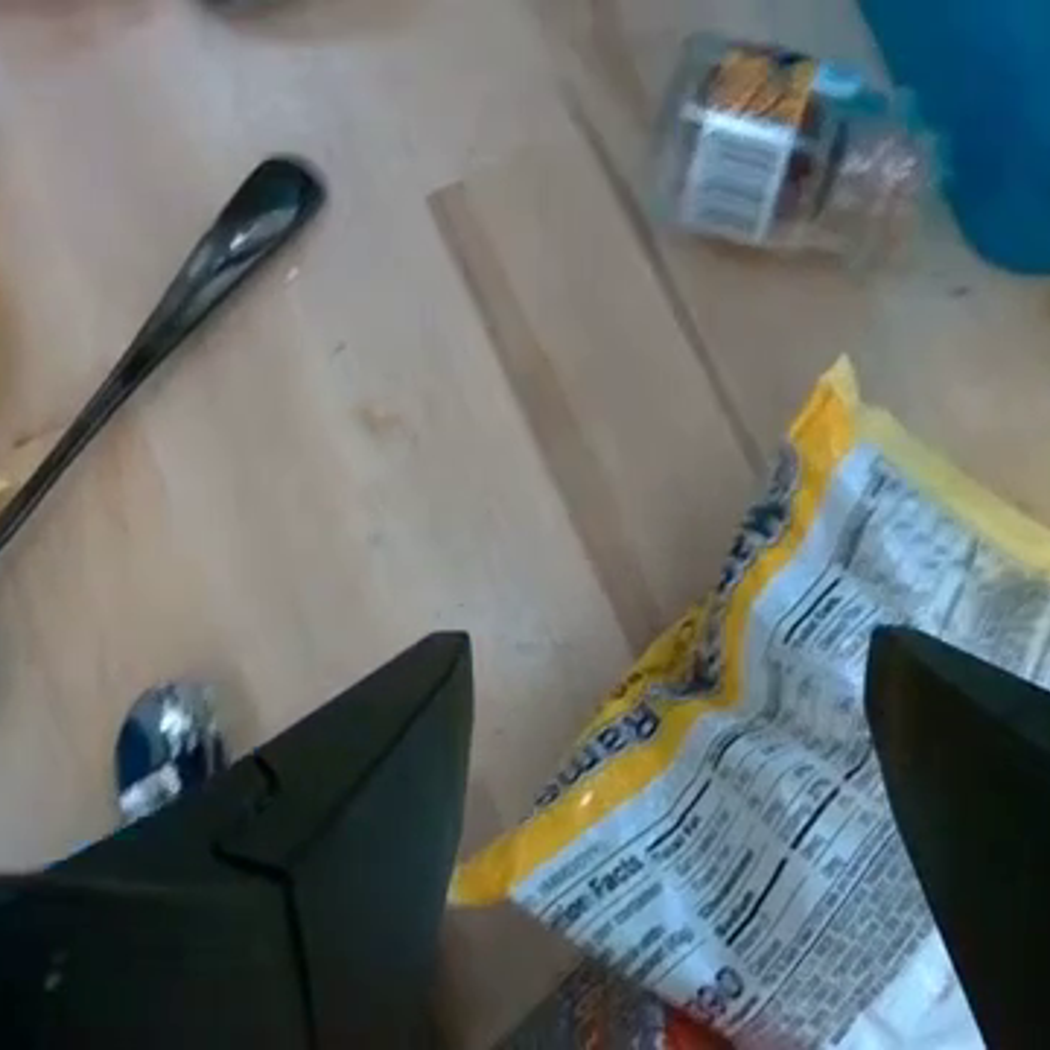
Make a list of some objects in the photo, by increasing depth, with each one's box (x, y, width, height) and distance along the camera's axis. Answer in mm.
- small clear plastic bottle: [650, 35, 286, 230]; 192 mm
- shiny dark metal object: [114, 682, 114, 143]; 209 mm

